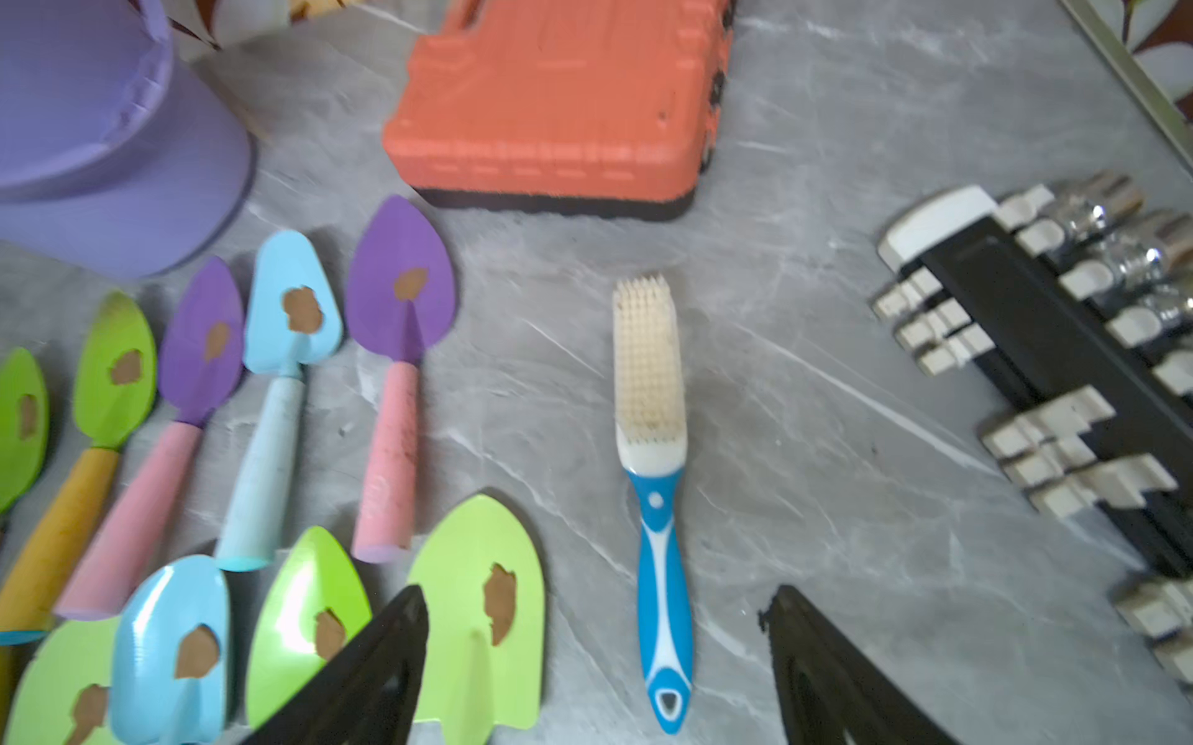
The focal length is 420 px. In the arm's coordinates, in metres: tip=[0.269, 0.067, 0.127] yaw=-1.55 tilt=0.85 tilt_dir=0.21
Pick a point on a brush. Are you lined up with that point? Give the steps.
Brush: at (650, 412)
Where the gripper would land if it went straight down: (644, 575)
Gap right in the image ≈ 0.007 m
Gap up in the image ≈ 0.067 m
Image right, in the arm's axes = (cos(yaw), sin(yaw)) = (cos(-1.55), sin(-1.55)) = (0.021, -1.000)
Image up, in the arm's axes = (-sin(yaw), cos(yaw)) = (1.000, 0.021)
Move = gap right × image right + gap up × image up = 0.007 × (0.021, -1.000) + 0.067 × (1.000, 0.021) = (0.067, -0.006) m
New position = tip + move = (0.269, 0.067) + (0.067, -0.006) = (0.336, 0.061) m
Distance to move = √(0.067² + (-0.006)²) = 0.067 m
Lined up (within 0.02 m)? 0.067 ≥ 0.02, so no
